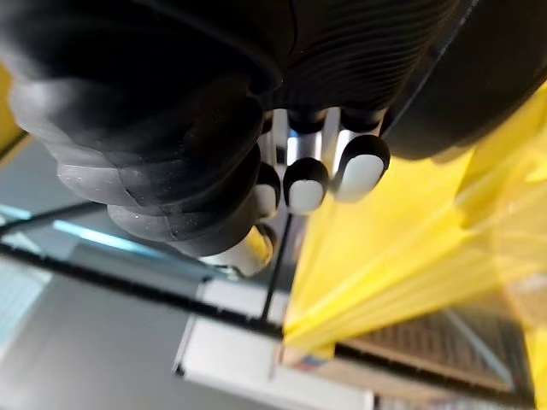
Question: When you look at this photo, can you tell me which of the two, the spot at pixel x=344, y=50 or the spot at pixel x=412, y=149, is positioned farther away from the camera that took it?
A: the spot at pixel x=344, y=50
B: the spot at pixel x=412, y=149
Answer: B

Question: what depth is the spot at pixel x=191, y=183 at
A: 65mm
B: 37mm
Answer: A

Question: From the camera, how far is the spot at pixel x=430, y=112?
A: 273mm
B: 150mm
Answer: B

